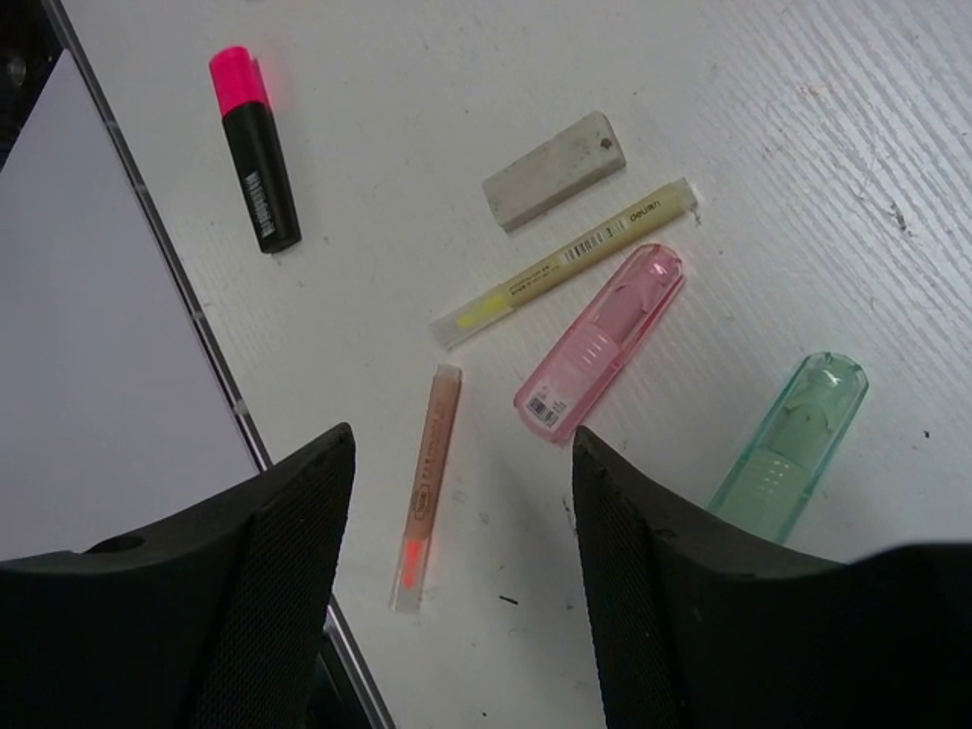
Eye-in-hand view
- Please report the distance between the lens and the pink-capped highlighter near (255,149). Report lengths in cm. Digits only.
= 29.9
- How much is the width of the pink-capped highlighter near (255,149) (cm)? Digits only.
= 2.6
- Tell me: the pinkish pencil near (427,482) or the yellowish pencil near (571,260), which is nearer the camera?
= yellowish pencil
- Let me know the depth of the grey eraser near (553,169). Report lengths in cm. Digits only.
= 22.6
